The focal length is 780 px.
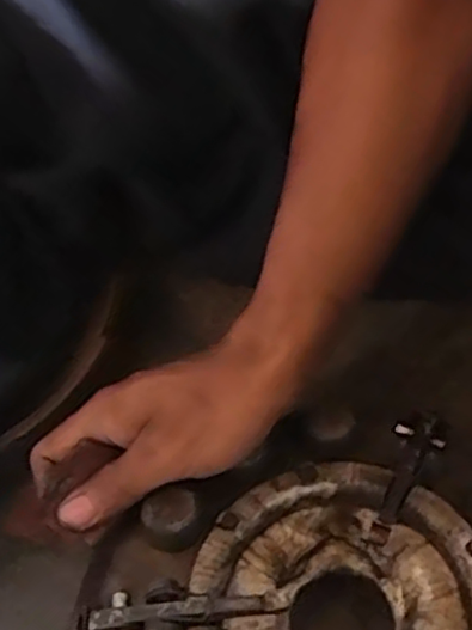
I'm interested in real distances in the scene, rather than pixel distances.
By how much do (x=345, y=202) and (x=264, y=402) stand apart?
4.10 inches

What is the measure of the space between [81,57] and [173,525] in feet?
0.813

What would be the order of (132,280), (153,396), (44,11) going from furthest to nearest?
(132,280) → (44,11) → (153,396)

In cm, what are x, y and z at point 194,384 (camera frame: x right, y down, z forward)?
(-1.9, 3.3, 37.0)

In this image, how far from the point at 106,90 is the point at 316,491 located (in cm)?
24.0

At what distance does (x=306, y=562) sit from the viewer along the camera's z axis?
39.7cm

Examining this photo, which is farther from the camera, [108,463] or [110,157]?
[110,157]

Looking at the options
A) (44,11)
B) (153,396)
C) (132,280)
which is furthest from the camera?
(132,280)

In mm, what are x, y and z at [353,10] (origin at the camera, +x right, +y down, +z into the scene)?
(59, -150, 389)

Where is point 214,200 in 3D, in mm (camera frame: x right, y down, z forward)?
(-11, -65, 452)

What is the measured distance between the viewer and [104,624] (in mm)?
352

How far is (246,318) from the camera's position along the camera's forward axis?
38.1cm

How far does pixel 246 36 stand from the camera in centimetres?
42.4

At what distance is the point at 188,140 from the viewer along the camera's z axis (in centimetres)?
43.4

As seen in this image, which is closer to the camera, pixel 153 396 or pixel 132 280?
pixel 153 396

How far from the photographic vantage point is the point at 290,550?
0.398m

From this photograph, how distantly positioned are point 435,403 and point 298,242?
17.2 cm

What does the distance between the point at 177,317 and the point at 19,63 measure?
181mm

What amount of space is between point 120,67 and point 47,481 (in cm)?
21.8

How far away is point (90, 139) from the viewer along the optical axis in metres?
0.431

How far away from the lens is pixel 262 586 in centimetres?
38.6

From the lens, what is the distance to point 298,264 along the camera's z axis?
1.239 ft
